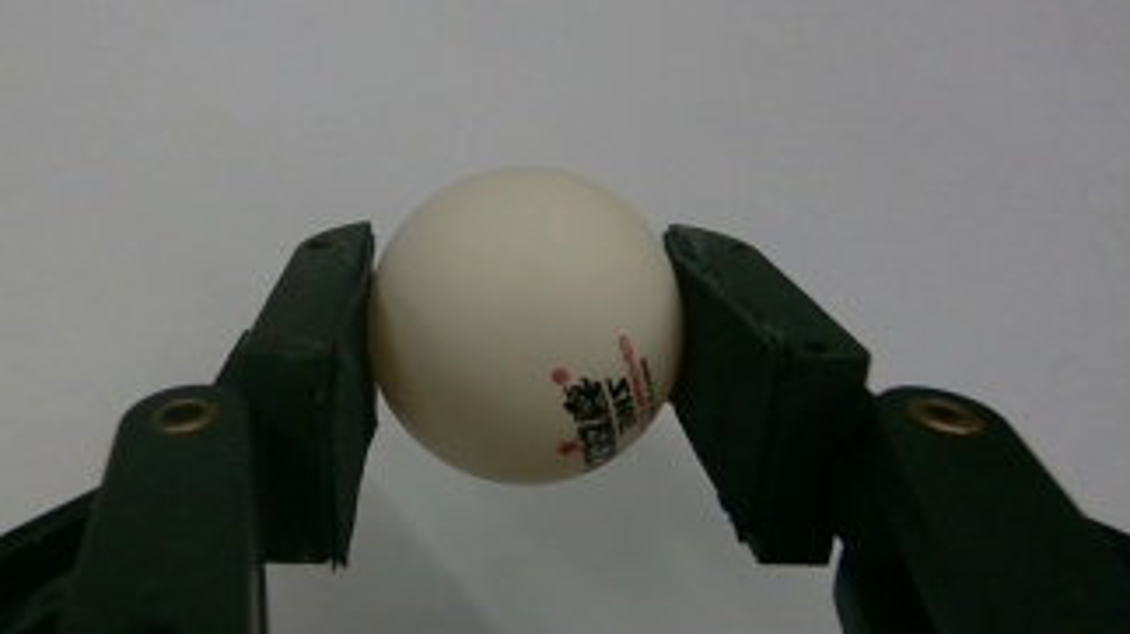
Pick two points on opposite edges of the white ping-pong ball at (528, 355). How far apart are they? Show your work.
Real span ≈ 3.6 cm
Opposite edges: (521, 481), (539, 170)
Apparent span = √((539 − 521)² + (481 − 170)²) = 312 px
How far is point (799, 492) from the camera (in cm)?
7.3
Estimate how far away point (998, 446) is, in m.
0.062
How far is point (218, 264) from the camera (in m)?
0.177
